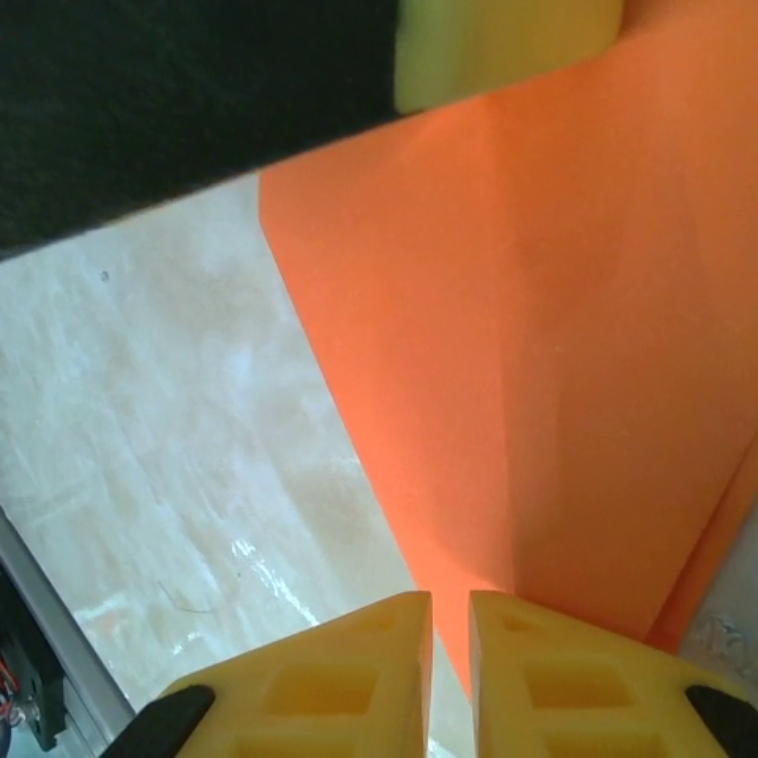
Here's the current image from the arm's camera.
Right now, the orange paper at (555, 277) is 5.3 centimetres from the gripper tips.
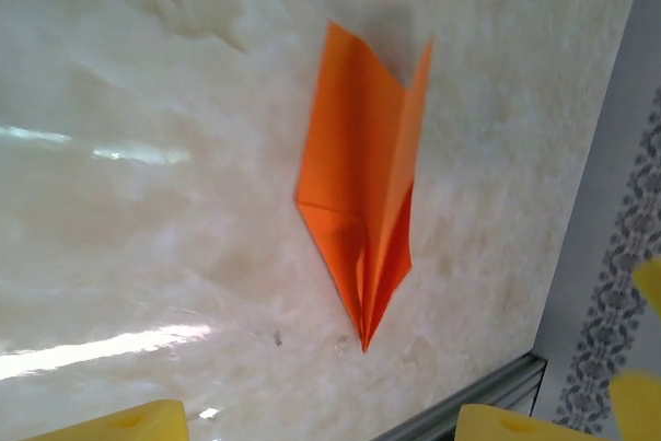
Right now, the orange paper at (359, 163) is 18.6 centimetres from the gripper tips.
